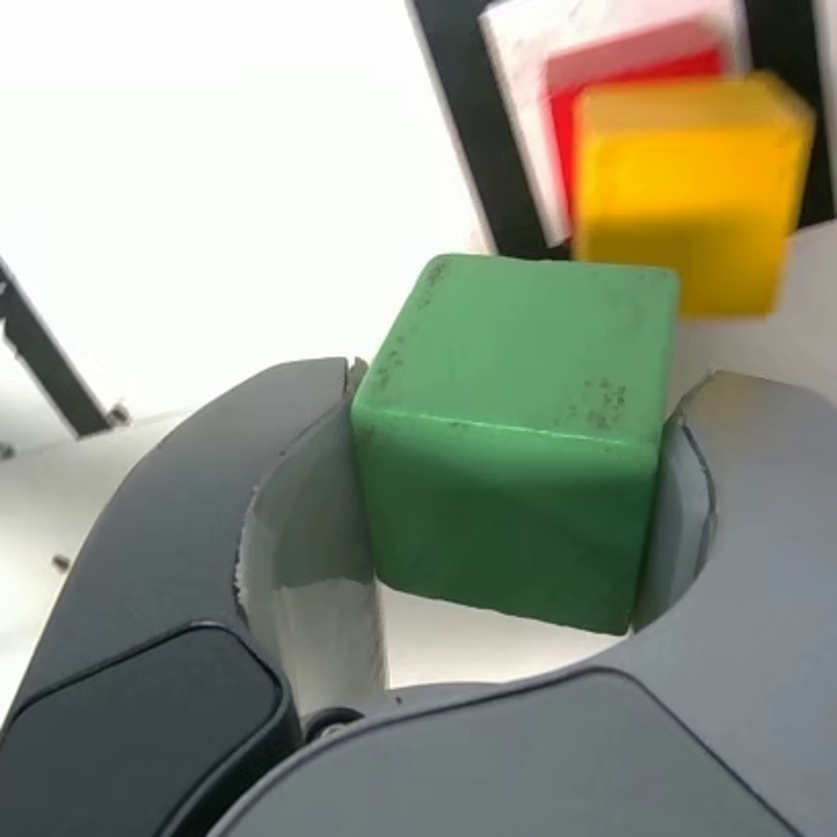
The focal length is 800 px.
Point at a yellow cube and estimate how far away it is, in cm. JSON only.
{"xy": [690, 189], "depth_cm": 15.3}
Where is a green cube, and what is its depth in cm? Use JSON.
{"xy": [522, 433], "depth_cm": 9.8}
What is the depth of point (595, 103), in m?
0.168
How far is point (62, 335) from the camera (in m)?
0.308
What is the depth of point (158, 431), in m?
0.327
